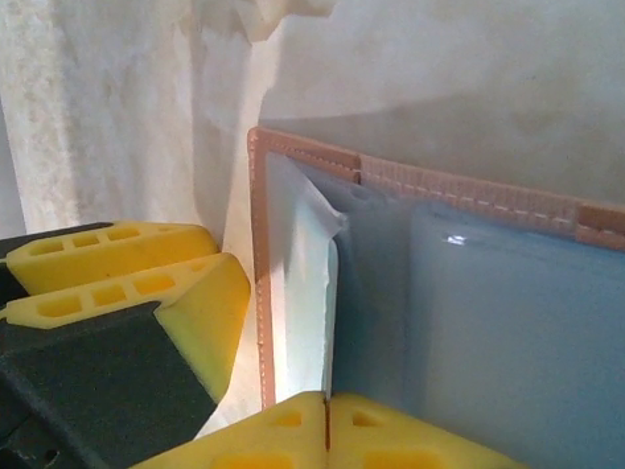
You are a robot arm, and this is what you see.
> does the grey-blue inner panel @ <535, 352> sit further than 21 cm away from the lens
no
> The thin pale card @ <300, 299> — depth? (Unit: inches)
approx. 5.5 in
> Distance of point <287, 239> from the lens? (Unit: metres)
approx. 0.143 m
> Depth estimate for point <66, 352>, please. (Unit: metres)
approx. 0.119 m
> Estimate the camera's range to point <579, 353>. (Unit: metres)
approx. 0.081 m
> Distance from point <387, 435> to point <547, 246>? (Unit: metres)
approx. 0.039 m
